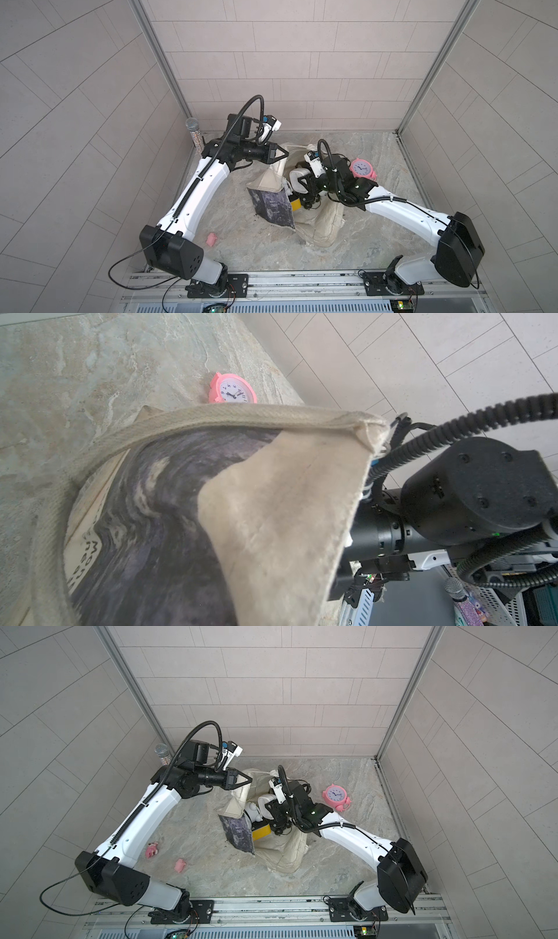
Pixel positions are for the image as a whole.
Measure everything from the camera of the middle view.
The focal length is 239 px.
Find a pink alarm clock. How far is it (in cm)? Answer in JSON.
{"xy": [232, 394], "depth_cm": 54.1}
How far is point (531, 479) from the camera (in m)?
0.15
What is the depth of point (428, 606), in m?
0.68
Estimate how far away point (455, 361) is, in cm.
54.6
